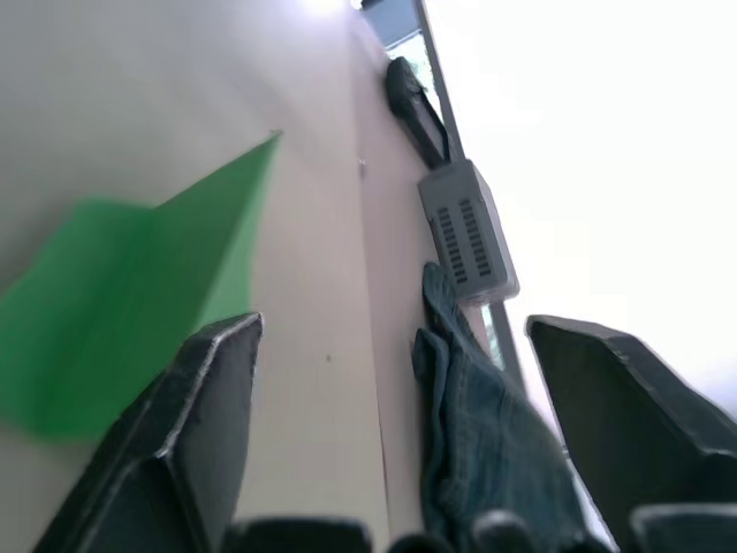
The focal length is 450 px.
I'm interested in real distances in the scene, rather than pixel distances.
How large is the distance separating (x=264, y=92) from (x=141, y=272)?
8.33 inches

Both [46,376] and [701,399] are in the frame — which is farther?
[46,376]

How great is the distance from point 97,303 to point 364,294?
0.22 meters

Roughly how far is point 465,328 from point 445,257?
0.425 feet

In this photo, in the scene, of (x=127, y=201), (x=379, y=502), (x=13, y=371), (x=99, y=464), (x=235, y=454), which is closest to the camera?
(x=99, y=464)

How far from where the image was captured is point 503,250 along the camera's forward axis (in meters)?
0.58

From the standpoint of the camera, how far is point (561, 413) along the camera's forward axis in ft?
0.29

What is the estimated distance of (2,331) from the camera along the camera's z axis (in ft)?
0.41

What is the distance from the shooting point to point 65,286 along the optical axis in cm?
14.4

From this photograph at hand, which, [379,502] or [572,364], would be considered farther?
[379,502]

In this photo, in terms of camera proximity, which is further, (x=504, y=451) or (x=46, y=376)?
(x=504, y=451)

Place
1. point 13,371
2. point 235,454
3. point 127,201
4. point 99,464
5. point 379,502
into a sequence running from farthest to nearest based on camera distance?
point 379,502 → point 127,201 → point 13,371 → point 235,454 → point 99,464

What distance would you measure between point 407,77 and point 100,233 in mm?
564

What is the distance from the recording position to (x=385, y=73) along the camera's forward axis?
656 millimetres

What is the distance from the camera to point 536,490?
1.352ft

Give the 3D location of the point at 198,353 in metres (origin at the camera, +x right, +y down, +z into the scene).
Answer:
(-0.028, 0.013, 0.074)

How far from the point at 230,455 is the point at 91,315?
0.10 metres

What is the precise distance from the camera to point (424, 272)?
0.50m

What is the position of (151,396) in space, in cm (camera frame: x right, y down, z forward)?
(-3.2, 1.8, 6.5)

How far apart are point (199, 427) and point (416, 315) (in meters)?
0.38

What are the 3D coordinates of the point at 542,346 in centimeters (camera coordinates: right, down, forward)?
(3.7, 1.6, 9.7)

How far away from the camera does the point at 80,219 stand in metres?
0.15

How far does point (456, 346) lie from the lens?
40.7 cm
